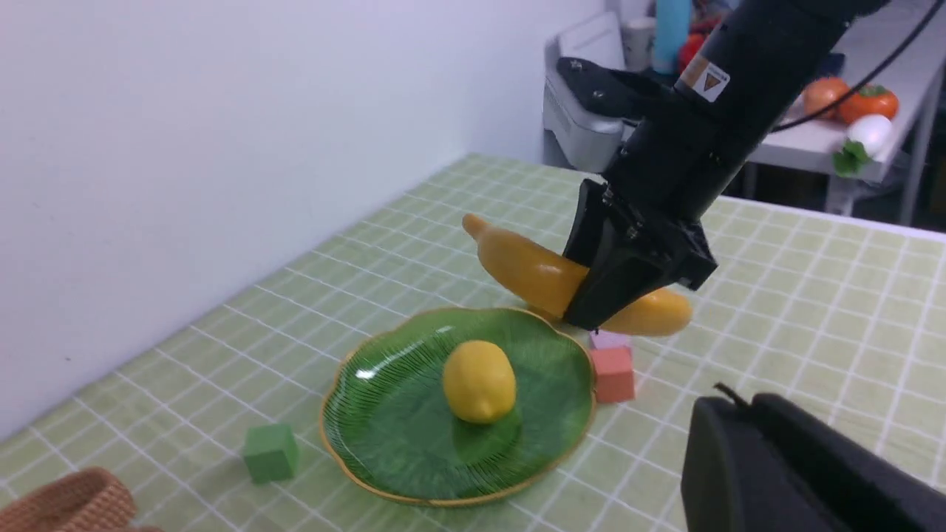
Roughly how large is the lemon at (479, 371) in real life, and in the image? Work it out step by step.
Actual size ≈ 7.0 cm
Endpoints: (479, 340), (479, 423)
Apparent size = 423 − 340 = 83 px
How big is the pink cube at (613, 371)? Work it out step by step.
Actual size ≈ 4.7 cm
Endpoints: (610, 347), (617, 401)
Apparent size = √((617 − 610)² + (401 − 347)²) = 54 px
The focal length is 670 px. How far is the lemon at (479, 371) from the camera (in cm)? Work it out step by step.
Depth = focal length × actual size ÷ apparent size = 670 × 7.0 ÷ 83 = 56.5 cm
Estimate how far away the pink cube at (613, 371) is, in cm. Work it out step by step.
Depth = focal length × actual size ÷ apparent size = 670 × 4.7 ÷ 54 = 58.3 cm
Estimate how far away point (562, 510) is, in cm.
50.4
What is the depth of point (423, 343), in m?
0.650
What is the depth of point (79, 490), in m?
0.521
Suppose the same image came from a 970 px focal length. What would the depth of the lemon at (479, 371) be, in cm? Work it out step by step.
Depth = focal length × actual size ÷ apparent size = 970 × 7.0 ÷ 83 = 81.8 cm
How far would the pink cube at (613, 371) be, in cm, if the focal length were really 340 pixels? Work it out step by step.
Depth = focal length × actual size ÷ apparent size = 340 × 4.7 ÷ 54 = 29.6 cm
